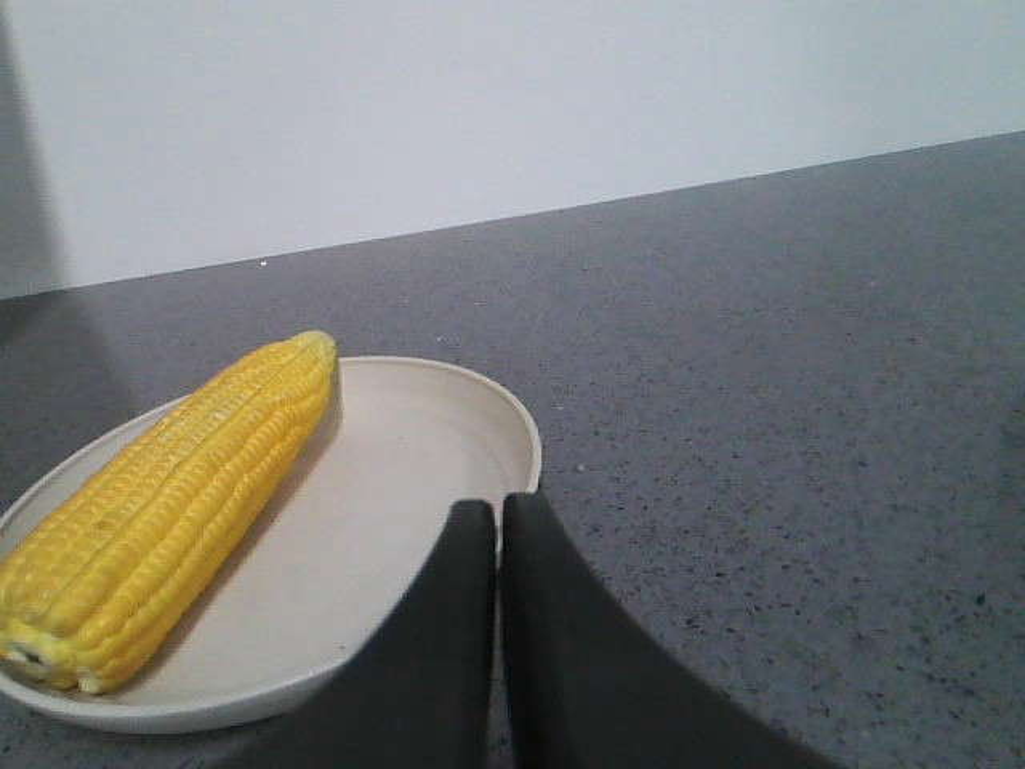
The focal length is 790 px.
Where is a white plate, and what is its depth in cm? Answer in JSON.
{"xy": [433, 436], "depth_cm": 30.7}
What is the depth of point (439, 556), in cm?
9.7
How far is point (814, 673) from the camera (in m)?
0.20
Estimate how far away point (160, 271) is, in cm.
64.1
